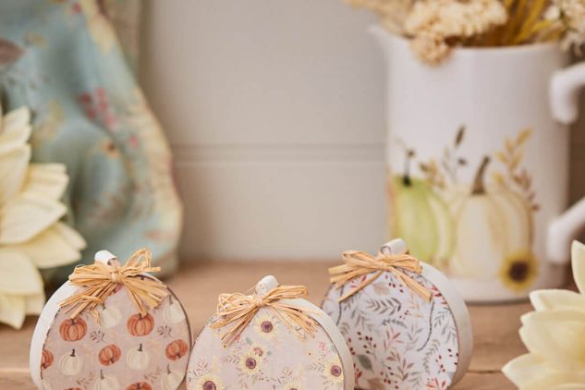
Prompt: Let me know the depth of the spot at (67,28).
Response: 1002mm

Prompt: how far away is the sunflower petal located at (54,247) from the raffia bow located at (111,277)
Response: 159mm

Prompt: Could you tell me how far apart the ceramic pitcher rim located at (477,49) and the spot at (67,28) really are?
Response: 266mm

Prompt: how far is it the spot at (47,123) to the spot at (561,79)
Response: 325mm

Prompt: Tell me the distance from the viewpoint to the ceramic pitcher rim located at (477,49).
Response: 938mm

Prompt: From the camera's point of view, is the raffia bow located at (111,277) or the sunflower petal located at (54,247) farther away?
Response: the sunflower petal

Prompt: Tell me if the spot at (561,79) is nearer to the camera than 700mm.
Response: no

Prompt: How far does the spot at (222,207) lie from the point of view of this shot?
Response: 1079mm

